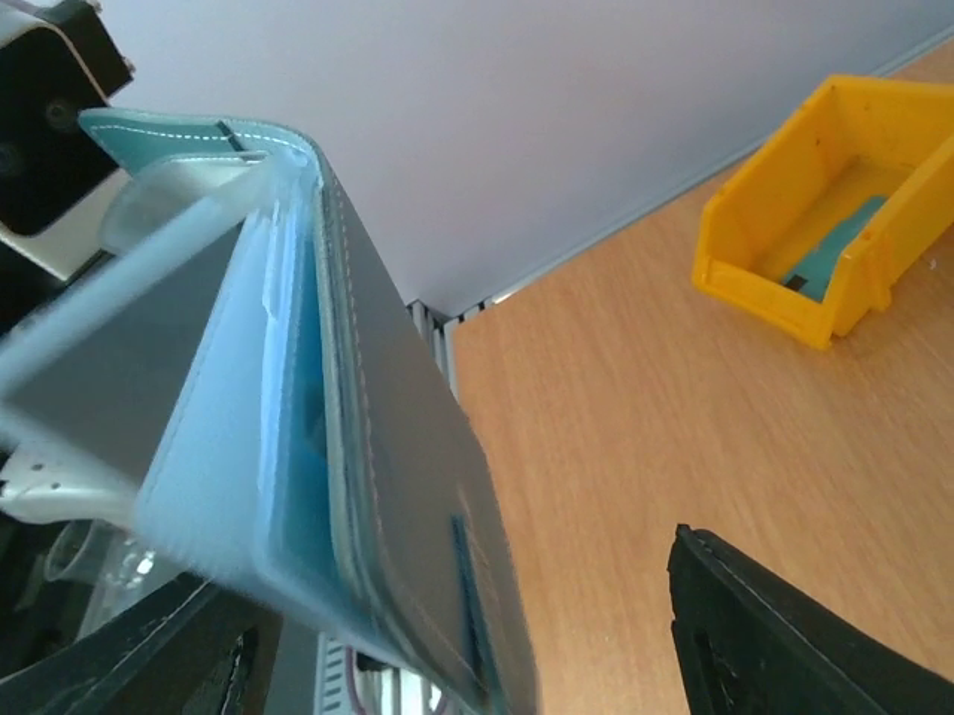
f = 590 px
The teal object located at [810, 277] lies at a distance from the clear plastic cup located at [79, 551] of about 84.2 cm.
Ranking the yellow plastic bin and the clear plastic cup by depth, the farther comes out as the clear plastic cup.
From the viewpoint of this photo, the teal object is 43.8 cm away.
